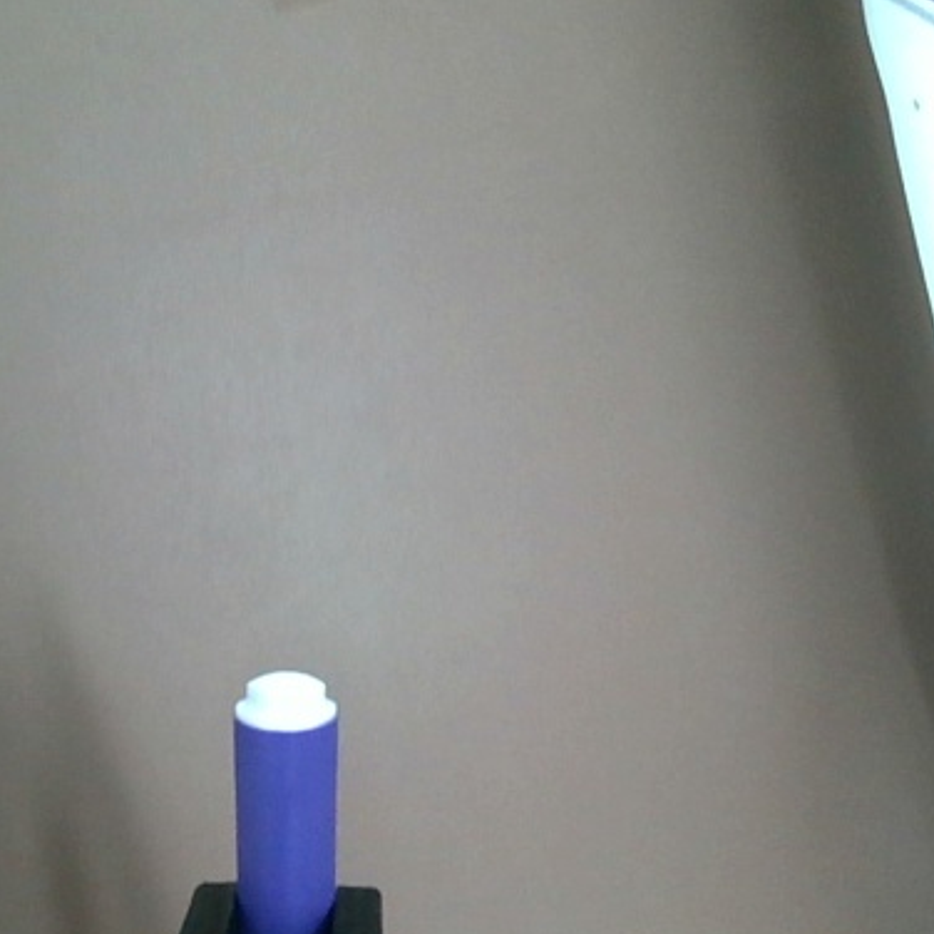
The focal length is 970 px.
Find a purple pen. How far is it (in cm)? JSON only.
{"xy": [284, 808], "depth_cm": 14.0}
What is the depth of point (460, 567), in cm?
43.2
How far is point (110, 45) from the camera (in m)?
0.40
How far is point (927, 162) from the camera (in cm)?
48.1
